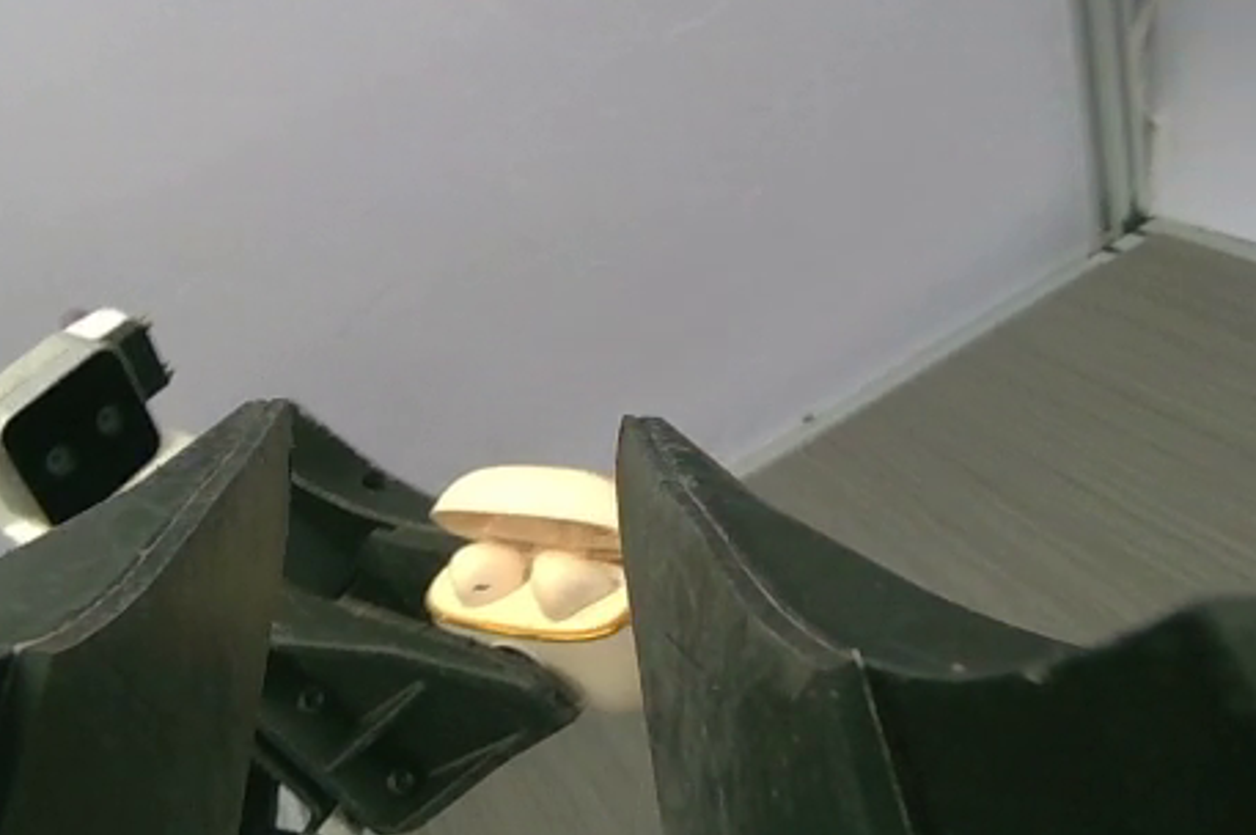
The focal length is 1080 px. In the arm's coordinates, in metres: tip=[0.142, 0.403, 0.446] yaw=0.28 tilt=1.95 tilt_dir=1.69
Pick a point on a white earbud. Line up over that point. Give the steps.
White earbud: pixel (485, 569)
Spot straight below the gripper: below the image
Gap right in the image ≈ -0.019 m
Gap up in the image ≈ 0.057 m
Image right, in the arm's axes = (cos(yaw), sin(yaw)) = (cos(0.28), sin(0.28)) = (0.961, 0.276)
Image up, in the arm's axes = (-sin(yaw), cos(yaw)) = (-0.276, 0.961)
Move = gap right × image right + gap up × image up = -0.019 × (0.961, 0.276) + 0.057 × (-0.276, 0.961) = (-0.034, 0.050) m
Target = tip + move = (0.142, 0.403) + (-0.034, 0.050) = (0.108, 0.453) m
Distance to move = √((-0.034)² + 0.050²) = 0.060 m
Lined up already (within 0.02 m)? 0.060 ≥ 0.02, so no
